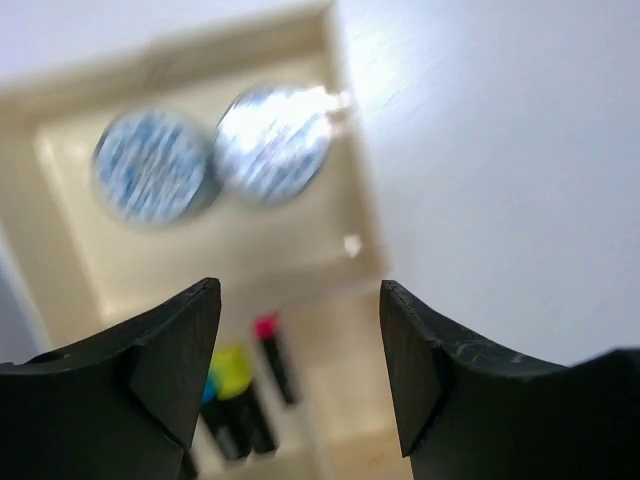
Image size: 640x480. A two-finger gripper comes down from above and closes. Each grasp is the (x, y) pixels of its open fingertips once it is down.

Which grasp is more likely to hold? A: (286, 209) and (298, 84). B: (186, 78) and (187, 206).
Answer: A

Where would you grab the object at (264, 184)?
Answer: [[259, 76], [285, 213]]

